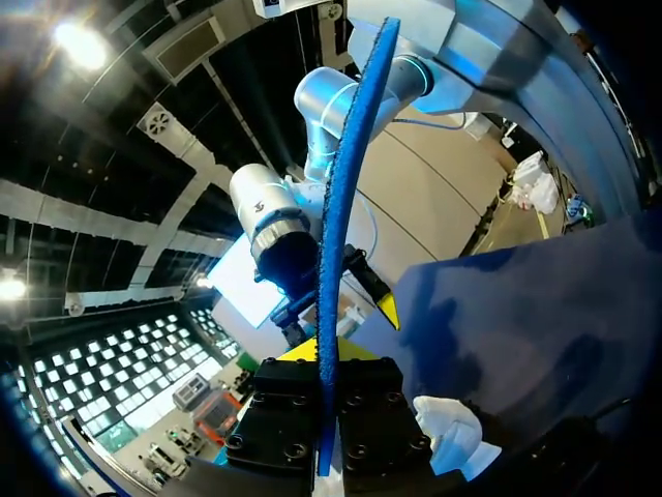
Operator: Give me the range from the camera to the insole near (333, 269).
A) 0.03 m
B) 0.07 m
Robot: B)
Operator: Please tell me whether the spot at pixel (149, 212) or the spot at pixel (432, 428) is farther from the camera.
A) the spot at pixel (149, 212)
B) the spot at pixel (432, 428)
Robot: A)
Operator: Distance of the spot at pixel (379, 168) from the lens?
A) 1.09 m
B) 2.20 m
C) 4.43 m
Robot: B)
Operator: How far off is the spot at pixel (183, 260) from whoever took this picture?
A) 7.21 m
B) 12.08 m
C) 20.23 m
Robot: A)
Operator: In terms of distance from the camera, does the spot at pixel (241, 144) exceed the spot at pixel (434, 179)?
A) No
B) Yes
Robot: B)
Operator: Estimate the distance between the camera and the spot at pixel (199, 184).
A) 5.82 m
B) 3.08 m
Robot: A)
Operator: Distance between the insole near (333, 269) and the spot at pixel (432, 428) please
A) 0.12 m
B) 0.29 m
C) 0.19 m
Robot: C)
